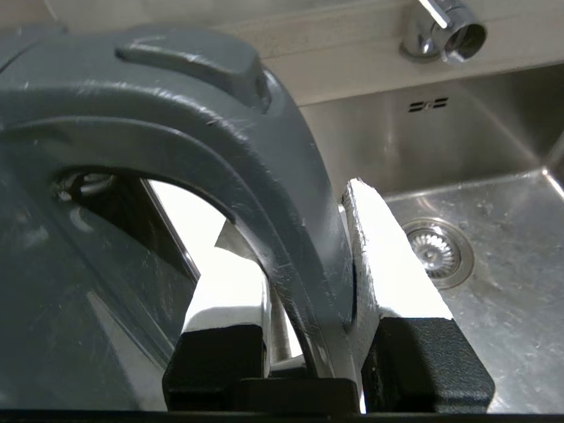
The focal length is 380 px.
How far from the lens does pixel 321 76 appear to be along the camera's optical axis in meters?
0.460

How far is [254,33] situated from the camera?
0.469 metres

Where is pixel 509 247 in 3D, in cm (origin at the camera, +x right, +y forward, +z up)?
(32.9, 56.2, -5.2)

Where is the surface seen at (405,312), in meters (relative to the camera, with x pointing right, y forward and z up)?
(0.026, 0.080, -0.021)

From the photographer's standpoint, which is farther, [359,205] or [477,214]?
[477,214]

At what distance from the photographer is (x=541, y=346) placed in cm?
48.3

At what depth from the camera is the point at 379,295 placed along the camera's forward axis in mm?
84

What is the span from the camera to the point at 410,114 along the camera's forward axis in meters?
0.483

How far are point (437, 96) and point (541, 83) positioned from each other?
13.3 cm

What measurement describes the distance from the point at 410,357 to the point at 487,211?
1.969 ft

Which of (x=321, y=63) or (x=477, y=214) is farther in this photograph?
(x=477, y=214)

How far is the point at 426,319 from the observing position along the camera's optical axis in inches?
3.12

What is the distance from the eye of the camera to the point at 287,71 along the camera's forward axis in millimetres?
464

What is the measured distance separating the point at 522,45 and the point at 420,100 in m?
0.136

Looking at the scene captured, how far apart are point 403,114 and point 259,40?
0.656 ft

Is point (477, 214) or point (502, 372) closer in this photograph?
point (502, 372)

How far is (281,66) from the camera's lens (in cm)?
46.9

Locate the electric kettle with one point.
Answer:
(11, 246)
